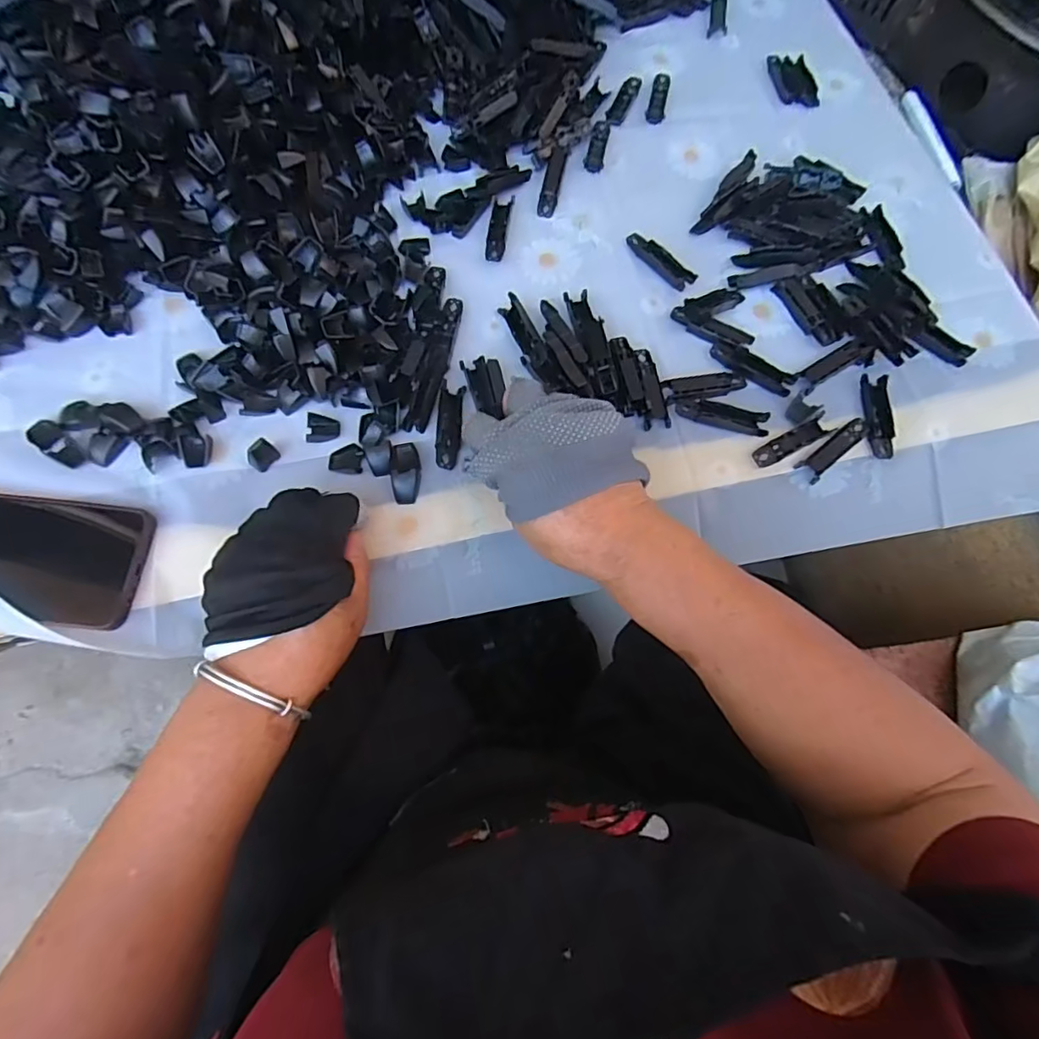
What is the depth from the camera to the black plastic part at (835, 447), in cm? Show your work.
Opposite edges: (807, 472), (864, 421)
Real size across the view ≈ 5.4 cm
Size in pixels = √((864 − 807)² + (472 − 421)²) = 76 px
Focal length ≈ 570 px
Distance = focal length × real size ÷ size in pixels = 570 × 5.4 ÷ 76 = 40.5 cm
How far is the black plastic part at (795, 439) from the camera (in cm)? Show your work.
Opposite edges: (752, 458), (822, 416)
Real size across the view ≈ 5.8 cm
Size in pixels = √((822 − 752)² + (458 − 416)²) = 82 px
Distance = focal length × real size ÷ size in pixels = 570 × 5.8 ÷ 82 = 40.3 cm
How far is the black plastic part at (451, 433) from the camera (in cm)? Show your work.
Opposite edges: (451, 391), (447, 470)
Real size across the view ≈ 5.5 cm
Size in pixels = √((451 − 447)² + (470 − 391)²) = 79 px
Distance = focal length × real size ÷ size in pixels = 570 × 5.5 ÷ 79 = 39.7 cm
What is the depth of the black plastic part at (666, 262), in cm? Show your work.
Opposite edges: (629, 235), (689, 285)
Real size across the view ≈ 6.3 cm
Size in pixels = √((689 − 629)² + (285 − 235)²) = 78 px
Distance = focal length × real size ÷ size in pixels = 570 × 6.3 ÷ 78 = 46.0 cm
